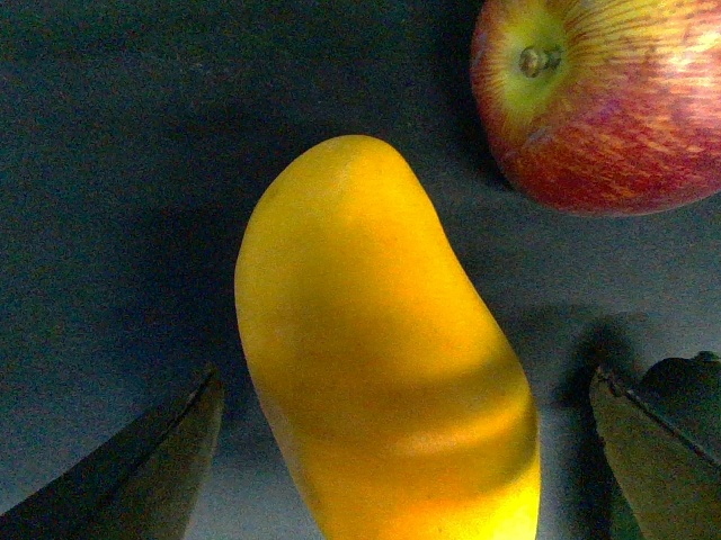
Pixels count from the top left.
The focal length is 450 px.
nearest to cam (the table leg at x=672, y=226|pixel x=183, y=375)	not in this picture
pixel x=85, y=494 distance to camera (inches)	2.5
3D dist the red apple at x=608, y=101 to pixel x=266, y=109 (inches)	3.7
yellow mango (x, y)	x=383, y=360
